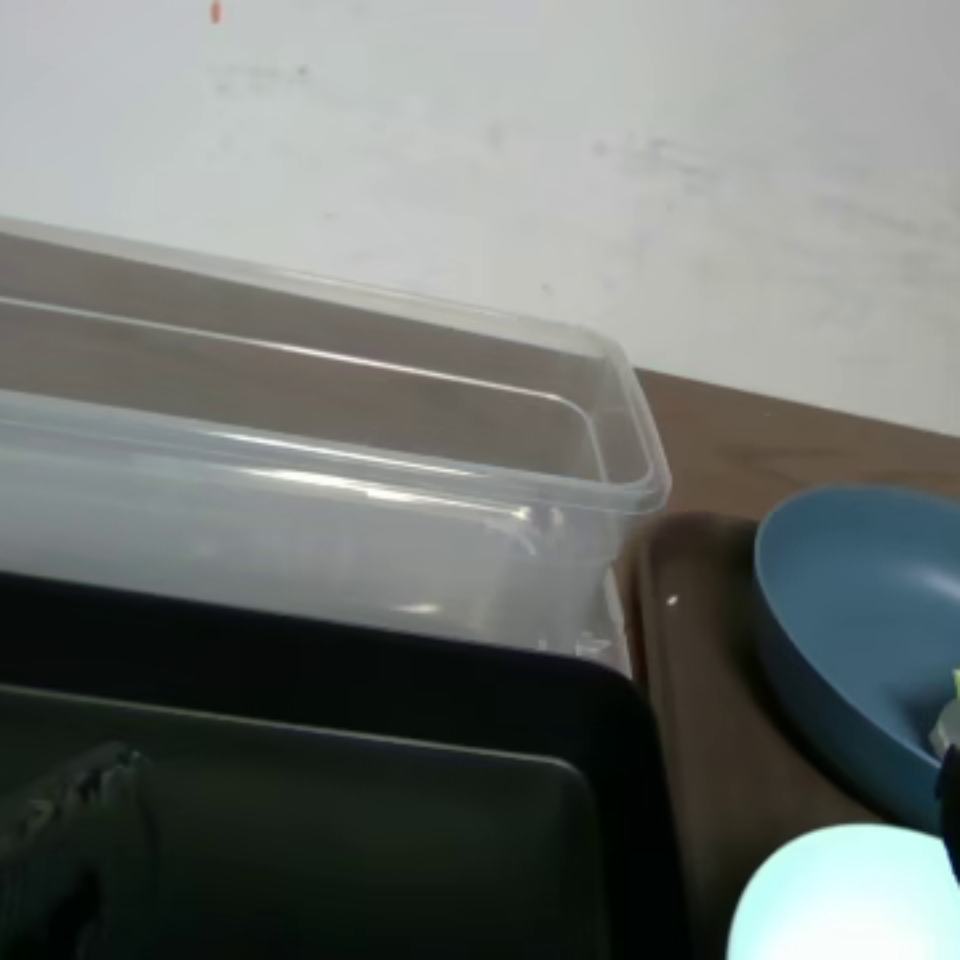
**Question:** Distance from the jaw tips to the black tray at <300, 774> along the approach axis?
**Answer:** approx. 13.6 cm

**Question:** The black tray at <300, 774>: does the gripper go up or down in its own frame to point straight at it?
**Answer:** down

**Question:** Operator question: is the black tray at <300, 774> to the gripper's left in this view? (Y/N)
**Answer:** Y

